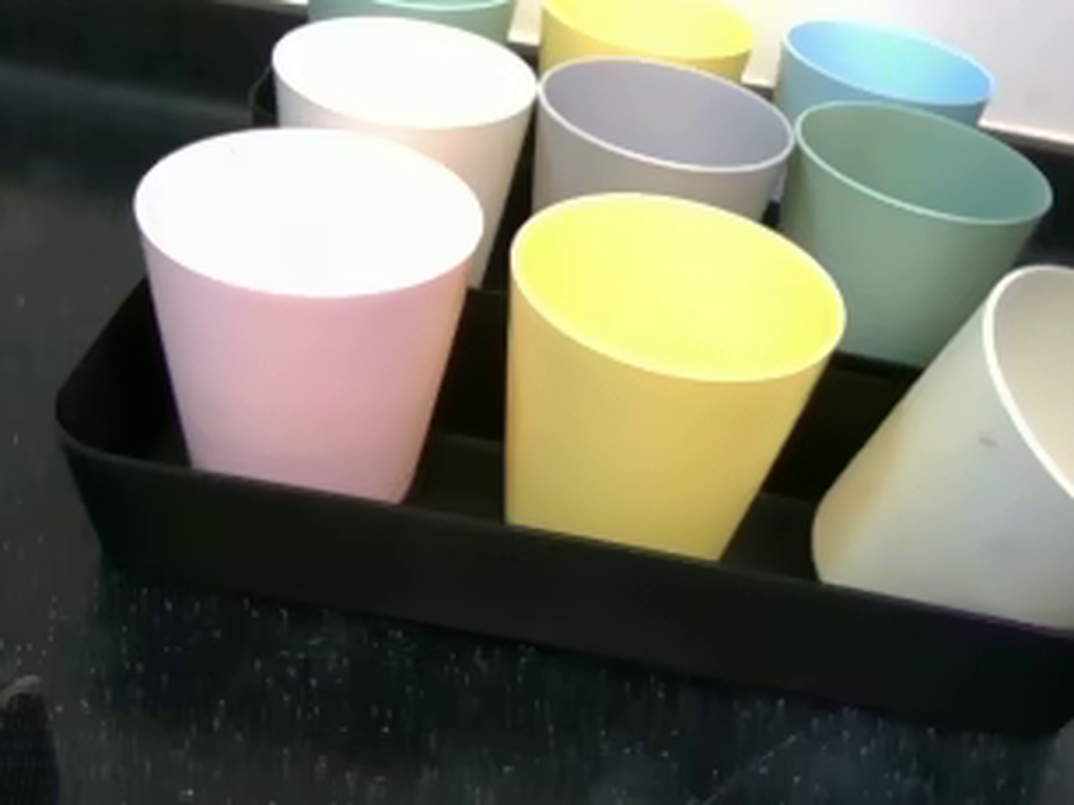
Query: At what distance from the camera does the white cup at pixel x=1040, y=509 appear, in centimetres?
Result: 23.0
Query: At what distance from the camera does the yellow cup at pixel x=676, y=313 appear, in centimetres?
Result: 28.8
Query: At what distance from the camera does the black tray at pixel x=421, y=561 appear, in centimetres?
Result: 26.1
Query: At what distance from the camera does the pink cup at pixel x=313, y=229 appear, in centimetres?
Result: 27.8
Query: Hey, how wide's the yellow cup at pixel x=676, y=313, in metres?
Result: 0.063
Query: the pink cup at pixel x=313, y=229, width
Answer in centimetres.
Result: 6.6
